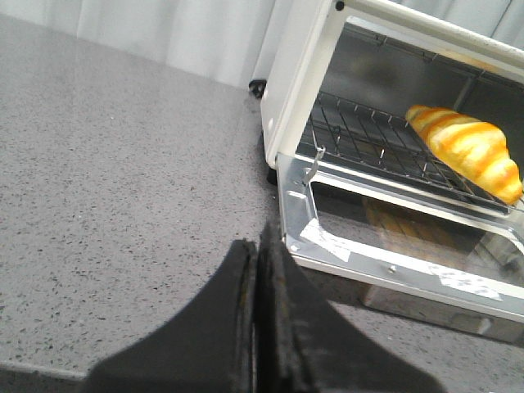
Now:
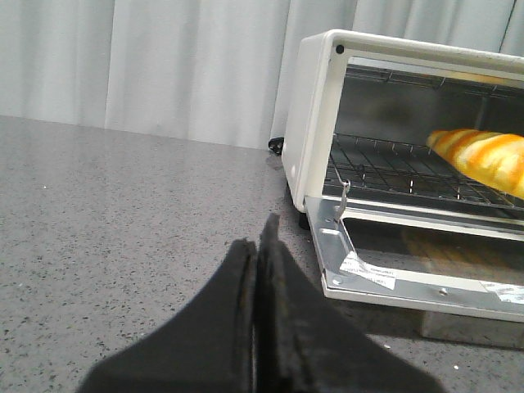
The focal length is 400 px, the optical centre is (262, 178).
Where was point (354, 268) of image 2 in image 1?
[313, 237]
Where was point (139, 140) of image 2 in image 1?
[113, 57]
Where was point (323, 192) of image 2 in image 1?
[297, 151]
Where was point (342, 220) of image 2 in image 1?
[310, 184]
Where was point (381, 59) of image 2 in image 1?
[380, 25]
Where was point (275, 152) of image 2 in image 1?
[255, 95]
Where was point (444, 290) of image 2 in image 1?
[393, 267]
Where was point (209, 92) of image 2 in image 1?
[194, 18]
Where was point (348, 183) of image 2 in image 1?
[322, 149]
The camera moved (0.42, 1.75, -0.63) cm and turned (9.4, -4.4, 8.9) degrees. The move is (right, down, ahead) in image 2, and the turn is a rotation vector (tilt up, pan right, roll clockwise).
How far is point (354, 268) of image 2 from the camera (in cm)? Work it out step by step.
Match in image 1: (313, 237)
Lens distortion: small
With the camera's turn undone = (313, 237) rotated by (-9.4, 4.4, -8.9) degrees = (361, 296)
Shift in y = 296 - 268 = 28 px
Pixels from centre = 296 - 178 = 118 px
Depth = (focal length * move down - pixels from centre * move ahead) / shift = (400 * 1.75 - 118 * (-0.63)) / 28 = (700 - (-74.34)) / 28 = 774.34 / 28 = 27.7 cm
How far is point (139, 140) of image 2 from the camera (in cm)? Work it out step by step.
Match in image 1: (113, 57)
Lens distortion: small
With the camera's turn undone = (113, 57) rotated by (-9.4, 4.4, -8.9) degrees = (140, 148)
Shift in y = 148 - 140 = 8 px, too small to triangulate
Depth by eye ~ 71.2 cm
